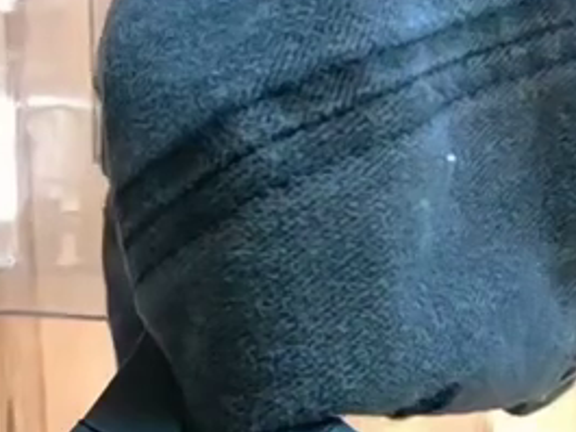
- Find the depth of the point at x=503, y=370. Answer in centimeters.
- 9.5 cm from the camera.
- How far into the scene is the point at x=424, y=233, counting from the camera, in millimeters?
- Around 88 mm.
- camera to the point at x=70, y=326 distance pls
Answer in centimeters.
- The point at x=70, y=326 sits about 36.2 cm away.
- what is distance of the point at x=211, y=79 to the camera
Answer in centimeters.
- Somewhere near 8.0 cm.
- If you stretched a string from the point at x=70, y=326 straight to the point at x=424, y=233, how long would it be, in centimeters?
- It comes to 30.9 cm.
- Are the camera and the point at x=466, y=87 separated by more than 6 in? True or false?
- False
